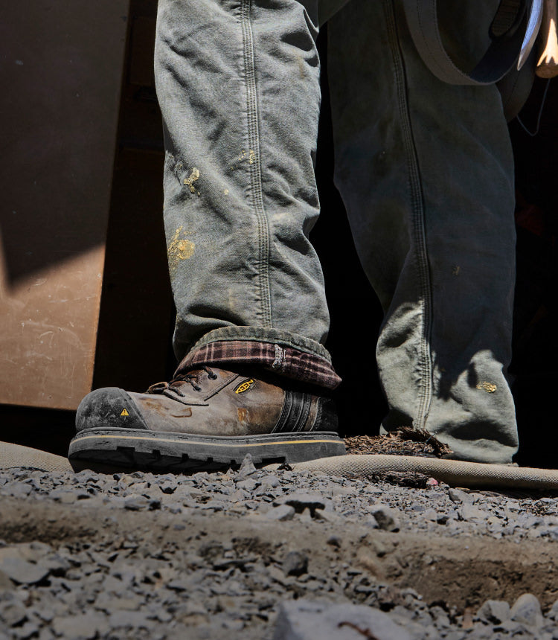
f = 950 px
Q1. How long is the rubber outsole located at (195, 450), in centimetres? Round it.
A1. 31cm

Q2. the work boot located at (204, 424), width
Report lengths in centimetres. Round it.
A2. 12cm

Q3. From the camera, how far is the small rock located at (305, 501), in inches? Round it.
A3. 36in

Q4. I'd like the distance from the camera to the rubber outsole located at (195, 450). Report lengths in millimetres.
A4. 1077mm

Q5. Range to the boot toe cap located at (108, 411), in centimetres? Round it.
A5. 107cm

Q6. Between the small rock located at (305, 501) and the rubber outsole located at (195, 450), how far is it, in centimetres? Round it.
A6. 21cm

